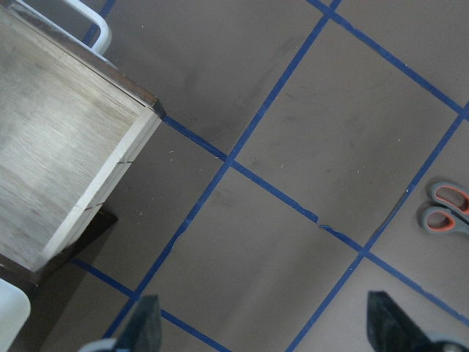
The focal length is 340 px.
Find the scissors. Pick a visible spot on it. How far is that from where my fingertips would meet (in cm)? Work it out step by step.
Where the fingertips would meet: at (261, 299), depth ≈ 16.0 cm
Scissors: at (450, 218), depth ≈ 48.6 cm
Forward = object depth − fingertip depth = 48.6 − 16.0 = 32.6 cm
Right of the fingertips ≈ 29.6 cm
Down from the fingertips ≈ 0.1 cm
Total distance = √(forward² + right² + down²) = √(32.6² + 29.6² + 0.1²) = 44.0 cm
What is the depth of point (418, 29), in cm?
45.9
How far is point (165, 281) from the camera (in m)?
0.489
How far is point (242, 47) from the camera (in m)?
0.453
